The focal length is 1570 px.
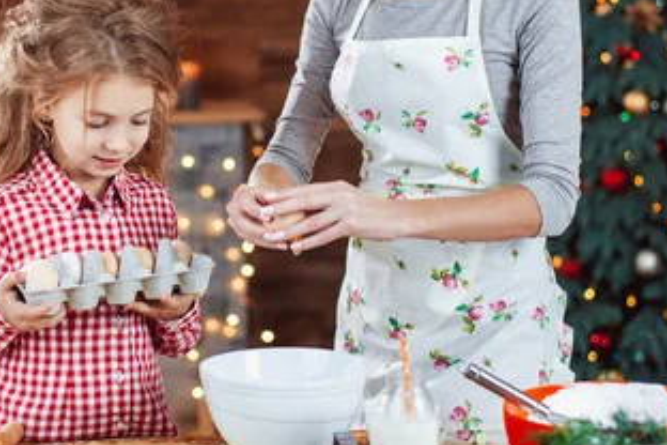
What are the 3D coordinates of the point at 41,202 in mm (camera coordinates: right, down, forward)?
(-385, -27, 2066)

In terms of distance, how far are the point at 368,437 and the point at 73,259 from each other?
0.41 m

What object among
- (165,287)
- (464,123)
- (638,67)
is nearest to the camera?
(165,287)

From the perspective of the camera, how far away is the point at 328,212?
2.03 m

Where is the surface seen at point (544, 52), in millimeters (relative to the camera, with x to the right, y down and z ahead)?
(291, -235, 2176)

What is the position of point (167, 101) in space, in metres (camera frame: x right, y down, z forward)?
(-0.23, -0.17, 2.15)

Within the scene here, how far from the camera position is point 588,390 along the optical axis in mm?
1794

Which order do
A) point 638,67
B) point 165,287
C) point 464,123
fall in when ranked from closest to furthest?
1. point 165,287
2. point 464,123
3. point 638,67

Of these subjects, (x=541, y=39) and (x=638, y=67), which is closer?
(x=541, y=39)

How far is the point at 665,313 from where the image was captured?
14.5 feet

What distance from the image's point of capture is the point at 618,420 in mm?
1508

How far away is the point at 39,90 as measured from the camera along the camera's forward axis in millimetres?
2051

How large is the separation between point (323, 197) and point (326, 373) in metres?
0.25

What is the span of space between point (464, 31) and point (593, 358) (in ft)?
7.19

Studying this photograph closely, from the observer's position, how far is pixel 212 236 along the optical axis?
15.2ft

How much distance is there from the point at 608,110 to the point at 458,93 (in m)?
2.22

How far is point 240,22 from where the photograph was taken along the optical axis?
16.5ft

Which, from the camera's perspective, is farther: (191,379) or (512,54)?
(191,379)

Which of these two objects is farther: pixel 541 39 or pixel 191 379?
pixel 191 379

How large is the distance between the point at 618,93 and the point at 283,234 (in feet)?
8.05

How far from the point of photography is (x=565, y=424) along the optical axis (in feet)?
5.31

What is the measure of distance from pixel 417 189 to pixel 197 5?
2801 millimetres

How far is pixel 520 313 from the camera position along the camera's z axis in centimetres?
229
